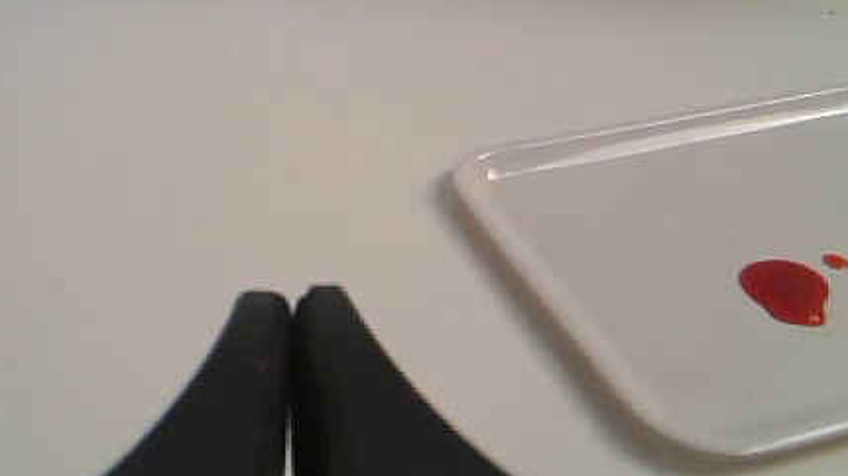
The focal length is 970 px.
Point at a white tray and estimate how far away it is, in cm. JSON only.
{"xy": [632, 223], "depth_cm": 42.1}
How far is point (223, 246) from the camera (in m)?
0.417
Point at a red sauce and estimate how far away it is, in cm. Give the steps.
Pixel: (789, 290)
Edge pixels: (748, 293), (827, 293)
Size in the image = 827 − 748 = 79 px
Actual size ≈ 3.0 cm
Depth = focal length × actual size / size in the image = 970 × 3.0 / 79 = 36.8 cm
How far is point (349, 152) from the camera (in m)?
0.477
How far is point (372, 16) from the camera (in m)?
0.604
